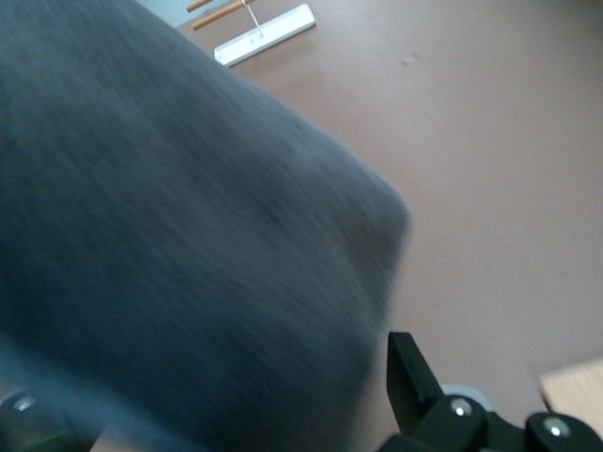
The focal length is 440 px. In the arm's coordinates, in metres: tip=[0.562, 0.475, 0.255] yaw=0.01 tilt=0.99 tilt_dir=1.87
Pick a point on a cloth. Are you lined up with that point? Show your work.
Cloth: pixel (129, 201)
Spot straight below the gripper: (261, 340)
Gap right in the picture ≈ 0.003 m
Gap up in the picture ≈ 0.000 m
Picture right, in the arm's axes = (cos(yaw), sin(yaw)) = (cos(0.01), sin(0.01)) = (1.000, 0.010)
Picture up, in the arm's axes = (-sin(yaw), cos(yaw)) = (-0.010, 1.000)
Move = gap right × picture right + gap up × picture up = 0.003 × (1.000, 0.010) + 0.000 × (-0.010, 1.000) = (0.003, 0.000) m
New position = tip + move = (0.562, 0.475) + (0.003, 0.000) = (0.565, 0.475) m
Length of the move = √(0.003² + 0.000²) = 0.003 m
Lined up (within 0.02 m)? 0.003 < 0.02, so yes
